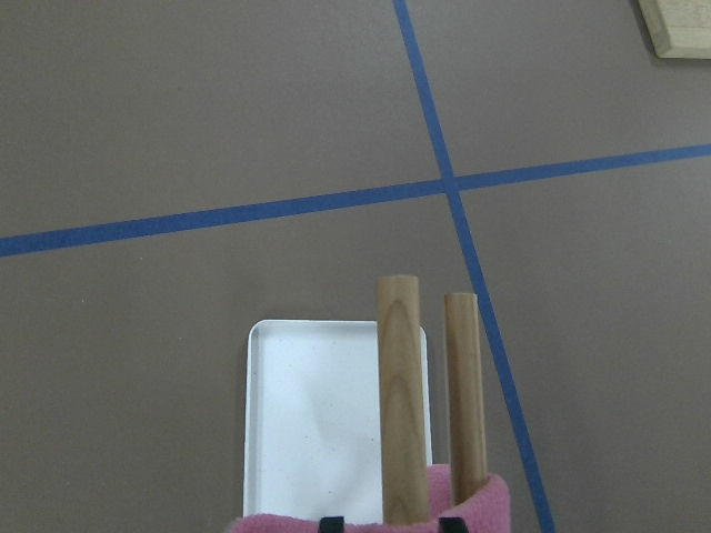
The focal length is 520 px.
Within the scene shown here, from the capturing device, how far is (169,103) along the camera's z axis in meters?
0.302

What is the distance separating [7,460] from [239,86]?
23.7cm

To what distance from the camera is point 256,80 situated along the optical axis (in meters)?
0.322

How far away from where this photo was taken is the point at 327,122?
332mm

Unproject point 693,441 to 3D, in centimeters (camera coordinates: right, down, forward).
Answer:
(24.6, 12.6, 37.3)

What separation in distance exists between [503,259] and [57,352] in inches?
10.76

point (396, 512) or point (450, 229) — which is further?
point (450, 229)

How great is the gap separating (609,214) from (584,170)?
0.038 meters

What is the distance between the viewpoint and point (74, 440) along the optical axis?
25.5cm

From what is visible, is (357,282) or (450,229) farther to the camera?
(450,229)

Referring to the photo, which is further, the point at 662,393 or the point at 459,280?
the point at 662,393

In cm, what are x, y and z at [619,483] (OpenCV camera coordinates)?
(17.8, 14.5, 34.7)

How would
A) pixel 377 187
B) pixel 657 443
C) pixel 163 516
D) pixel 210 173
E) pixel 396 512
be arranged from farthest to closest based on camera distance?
1. pixel 657 443
2. pixel 377 187
3. pixel 210 173
4. pixel 163 516
5. pixel 396 512

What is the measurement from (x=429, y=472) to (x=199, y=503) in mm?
145

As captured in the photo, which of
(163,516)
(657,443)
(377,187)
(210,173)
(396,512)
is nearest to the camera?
(396,512)

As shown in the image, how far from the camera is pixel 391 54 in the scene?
1.172 ft

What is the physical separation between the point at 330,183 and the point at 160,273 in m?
0.115

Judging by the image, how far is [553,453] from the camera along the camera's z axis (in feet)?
1.101

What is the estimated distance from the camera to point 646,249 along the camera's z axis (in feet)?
1.293

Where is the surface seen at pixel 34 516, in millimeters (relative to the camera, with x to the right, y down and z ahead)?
(-153, 119, 244)

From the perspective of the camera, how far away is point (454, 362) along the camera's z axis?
0.196 m

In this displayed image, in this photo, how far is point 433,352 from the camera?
12.71 inches

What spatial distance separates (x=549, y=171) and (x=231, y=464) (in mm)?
293
